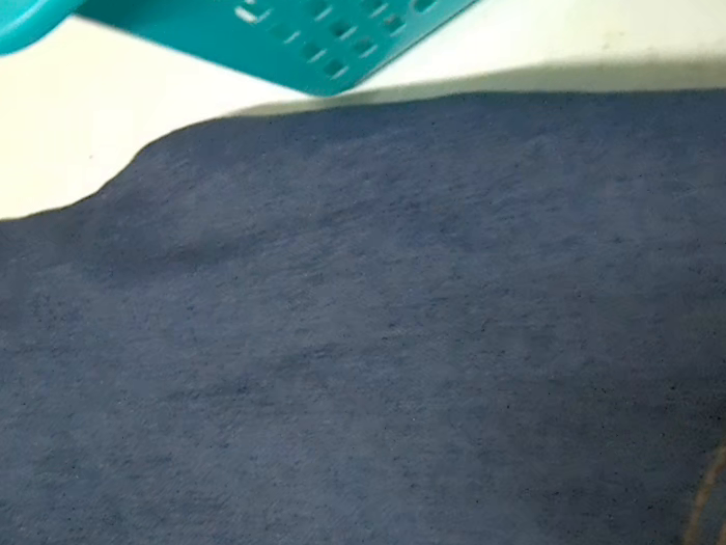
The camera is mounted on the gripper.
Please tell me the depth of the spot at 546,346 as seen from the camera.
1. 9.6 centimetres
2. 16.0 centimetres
2

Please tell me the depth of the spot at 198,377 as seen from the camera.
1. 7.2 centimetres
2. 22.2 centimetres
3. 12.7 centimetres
2

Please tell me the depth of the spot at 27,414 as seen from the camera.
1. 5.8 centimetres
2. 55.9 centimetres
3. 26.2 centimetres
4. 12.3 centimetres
3

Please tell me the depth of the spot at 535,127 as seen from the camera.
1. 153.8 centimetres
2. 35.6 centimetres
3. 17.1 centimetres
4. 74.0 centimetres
3

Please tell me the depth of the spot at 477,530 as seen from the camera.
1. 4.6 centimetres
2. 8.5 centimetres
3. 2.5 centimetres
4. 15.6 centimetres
4

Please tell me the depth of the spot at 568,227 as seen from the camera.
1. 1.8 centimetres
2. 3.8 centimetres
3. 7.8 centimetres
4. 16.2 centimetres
4

